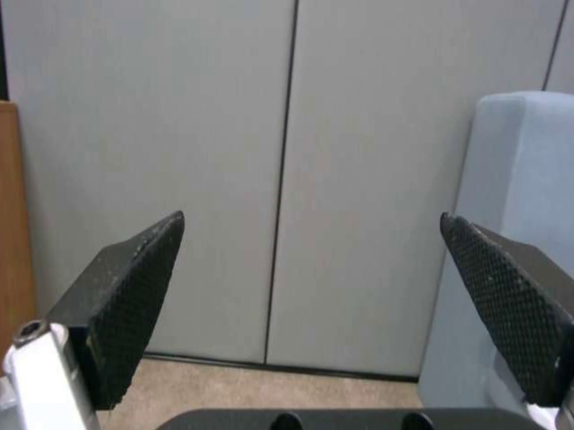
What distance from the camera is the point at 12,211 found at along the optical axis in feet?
1.832

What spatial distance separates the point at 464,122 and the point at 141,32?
0.612m

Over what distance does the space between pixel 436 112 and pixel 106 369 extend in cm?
60.7

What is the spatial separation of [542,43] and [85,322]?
73.0 cm

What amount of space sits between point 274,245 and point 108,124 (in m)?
0.367

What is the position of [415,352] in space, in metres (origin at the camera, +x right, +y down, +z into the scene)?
(0.296, 0.238, 0.670)

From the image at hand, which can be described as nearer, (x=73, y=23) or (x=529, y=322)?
(x=529, y=322)

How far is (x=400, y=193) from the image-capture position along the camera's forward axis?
586 millimetres

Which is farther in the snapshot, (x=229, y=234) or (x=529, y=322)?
(x=229, y=234)

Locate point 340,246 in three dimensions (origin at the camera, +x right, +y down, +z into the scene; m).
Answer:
(0.111, 0.049, 0.613)

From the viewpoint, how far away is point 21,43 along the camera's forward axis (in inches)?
20.49

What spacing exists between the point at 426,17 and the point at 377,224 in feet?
0.984

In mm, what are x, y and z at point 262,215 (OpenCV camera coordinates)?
(-49, 0, 596)

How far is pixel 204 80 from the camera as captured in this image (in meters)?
0.538

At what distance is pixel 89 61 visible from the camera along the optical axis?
52.8 centimetres

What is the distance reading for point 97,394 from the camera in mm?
74

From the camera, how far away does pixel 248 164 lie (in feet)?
1.881

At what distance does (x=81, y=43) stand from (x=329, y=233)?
0.533 metres

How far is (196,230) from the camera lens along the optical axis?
0.604 m

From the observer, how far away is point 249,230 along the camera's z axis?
23.80 inches
